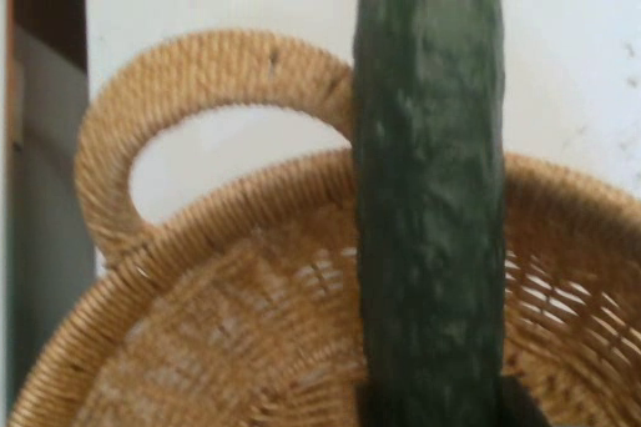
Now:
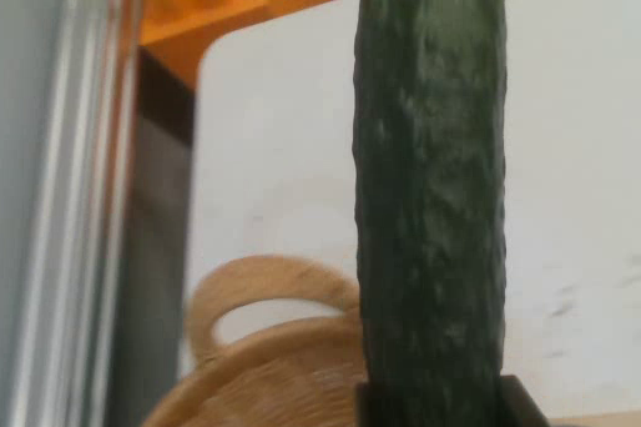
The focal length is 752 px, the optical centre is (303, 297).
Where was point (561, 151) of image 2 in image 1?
out of view
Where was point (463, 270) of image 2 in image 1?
moved
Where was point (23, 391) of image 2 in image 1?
out of view
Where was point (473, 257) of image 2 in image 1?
moved
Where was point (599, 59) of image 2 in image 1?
out of view
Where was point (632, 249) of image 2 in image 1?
out of view
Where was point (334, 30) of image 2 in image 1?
out of view
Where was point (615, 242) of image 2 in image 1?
out of view
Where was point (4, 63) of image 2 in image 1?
out of view
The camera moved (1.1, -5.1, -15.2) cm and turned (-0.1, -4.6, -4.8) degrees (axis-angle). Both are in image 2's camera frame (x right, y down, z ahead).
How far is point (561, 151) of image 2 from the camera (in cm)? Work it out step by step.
Same point in image 1: out of view, so can't triangulate
Depth ≈ 45.3 cm
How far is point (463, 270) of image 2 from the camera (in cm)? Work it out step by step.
Same point in image 1: it moved, so can't triangulate
Depth ≈ 16.0 cm
